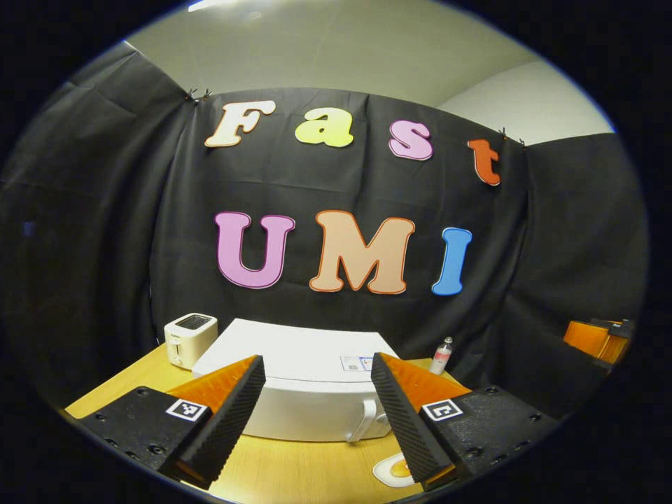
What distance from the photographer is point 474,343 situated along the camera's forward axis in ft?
2.67

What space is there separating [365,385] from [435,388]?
0.28m

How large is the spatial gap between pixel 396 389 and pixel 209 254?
85.9 cm

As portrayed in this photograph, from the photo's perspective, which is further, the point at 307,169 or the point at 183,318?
the point at 307,169

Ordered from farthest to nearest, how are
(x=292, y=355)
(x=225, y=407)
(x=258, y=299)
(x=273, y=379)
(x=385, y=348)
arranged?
(x=258, y=299) → (x=385, y=348) → (x=292, y=355) → (x=273, y=379) → (x=225, y=407)

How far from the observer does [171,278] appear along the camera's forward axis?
28.64 inches

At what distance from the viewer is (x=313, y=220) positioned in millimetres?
785

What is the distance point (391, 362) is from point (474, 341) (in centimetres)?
100.4

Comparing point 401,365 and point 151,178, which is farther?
point 151,178

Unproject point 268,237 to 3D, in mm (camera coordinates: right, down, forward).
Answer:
(-243, -60, 779)

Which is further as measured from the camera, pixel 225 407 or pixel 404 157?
pixel 404 157

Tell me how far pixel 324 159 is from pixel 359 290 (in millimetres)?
577

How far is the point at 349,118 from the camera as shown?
0.80m

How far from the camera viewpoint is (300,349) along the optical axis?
1.366 feet

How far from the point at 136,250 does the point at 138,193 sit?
281 millimetres

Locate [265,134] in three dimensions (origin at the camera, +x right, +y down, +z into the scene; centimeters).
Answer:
(-28.7, -57.3, 79.3)

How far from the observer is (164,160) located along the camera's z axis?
0.72m

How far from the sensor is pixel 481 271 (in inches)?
31.48

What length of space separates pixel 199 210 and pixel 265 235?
1.028 ft

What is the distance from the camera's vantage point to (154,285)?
0.70 metres

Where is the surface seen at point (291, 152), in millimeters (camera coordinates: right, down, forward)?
(-170, -450, 799)

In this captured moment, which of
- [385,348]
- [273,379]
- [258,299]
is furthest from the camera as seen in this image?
[258,299]

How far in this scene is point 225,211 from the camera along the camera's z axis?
77.7 cm
